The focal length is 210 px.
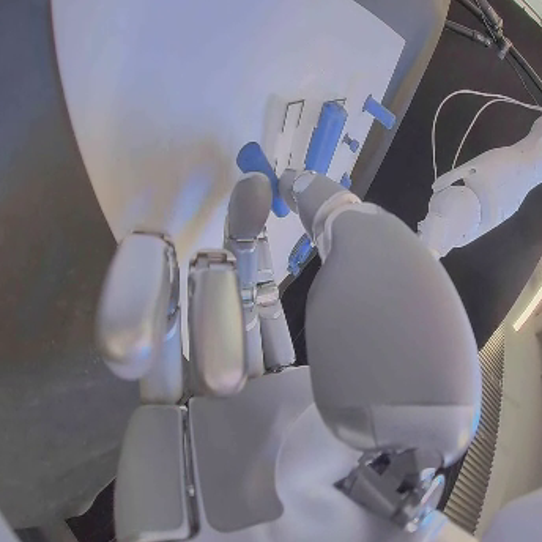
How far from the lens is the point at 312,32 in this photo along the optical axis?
0.102m

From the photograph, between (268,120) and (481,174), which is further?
(481,174)

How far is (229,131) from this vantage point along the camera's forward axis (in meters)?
0.114

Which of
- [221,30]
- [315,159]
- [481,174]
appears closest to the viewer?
[221,30]

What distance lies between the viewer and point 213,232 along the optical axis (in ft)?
0.525

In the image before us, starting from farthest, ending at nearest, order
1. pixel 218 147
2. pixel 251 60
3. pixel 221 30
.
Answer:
pixel 218 147, pixel 251 60, pixel 221 30

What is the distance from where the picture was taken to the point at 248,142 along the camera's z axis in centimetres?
12.9

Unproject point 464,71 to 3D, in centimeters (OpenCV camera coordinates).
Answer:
(56.5, -47.1, 35.1)

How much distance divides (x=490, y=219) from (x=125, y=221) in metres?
0.451

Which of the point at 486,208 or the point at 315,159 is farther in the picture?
the point at 486,208

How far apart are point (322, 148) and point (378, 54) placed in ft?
0.478

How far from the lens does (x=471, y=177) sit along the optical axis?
0.777 feet

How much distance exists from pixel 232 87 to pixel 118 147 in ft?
0.201

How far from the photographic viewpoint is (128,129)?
72mm

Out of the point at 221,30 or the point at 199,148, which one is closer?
the point at 221,30

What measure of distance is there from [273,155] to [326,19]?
0.293 feet

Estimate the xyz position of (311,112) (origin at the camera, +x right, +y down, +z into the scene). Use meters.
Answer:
(0.029, -0.098, 0.145)

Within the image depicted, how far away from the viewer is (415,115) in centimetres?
53.7

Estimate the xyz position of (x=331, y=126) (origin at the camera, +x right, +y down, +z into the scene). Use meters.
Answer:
(0.045, -0.088, 0.144)

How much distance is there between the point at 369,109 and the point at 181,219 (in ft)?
0.766

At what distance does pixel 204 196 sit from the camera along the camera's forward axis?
0.430 ft

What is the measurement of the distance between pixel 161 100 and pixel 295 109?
0.295ft

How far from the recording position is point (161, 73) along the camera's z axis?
0.220ft
